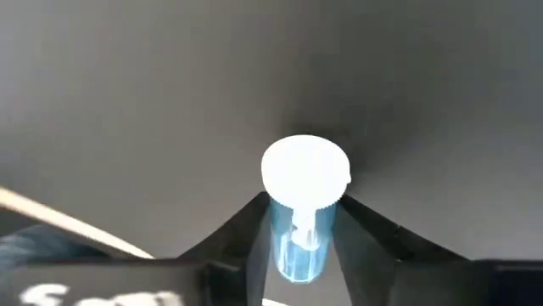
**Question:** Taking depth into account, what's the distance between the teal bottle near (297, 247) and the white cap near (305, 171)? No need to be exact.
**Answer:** 0.03 meters

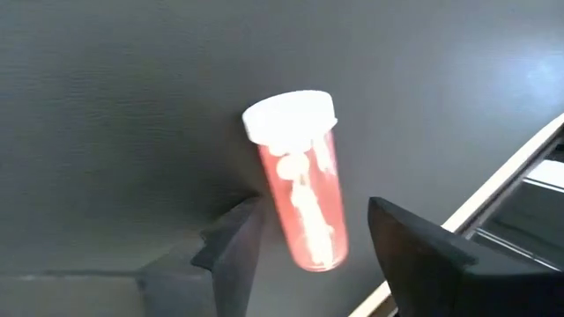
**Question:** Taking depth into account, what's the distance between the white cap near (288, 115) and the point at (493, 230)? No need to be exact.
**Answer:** 0.21 meters

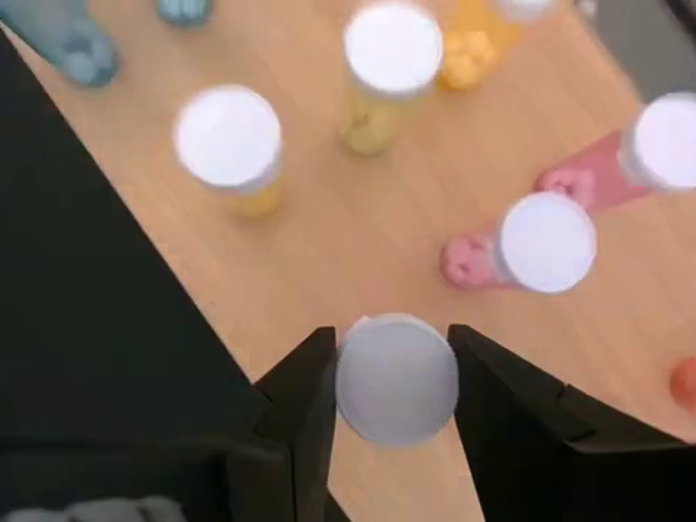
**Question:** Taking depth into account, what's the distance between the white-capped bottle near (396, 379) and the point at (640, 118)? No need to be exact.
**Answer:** 0.10 meters

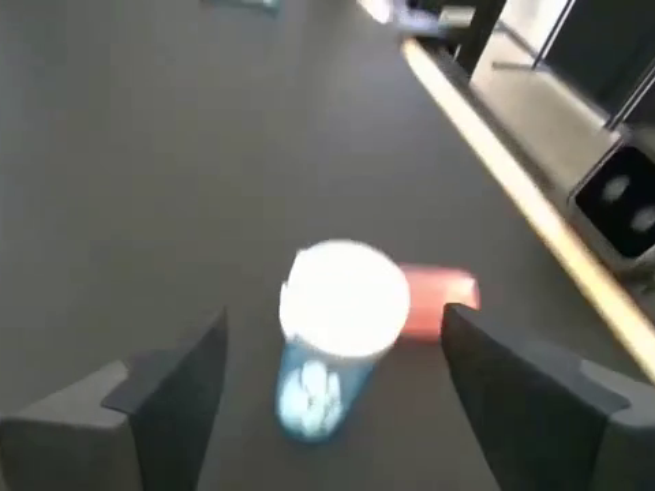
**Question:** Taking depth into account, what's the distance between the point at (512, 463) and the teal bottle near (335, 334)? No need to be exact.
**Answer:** 0.04 meters

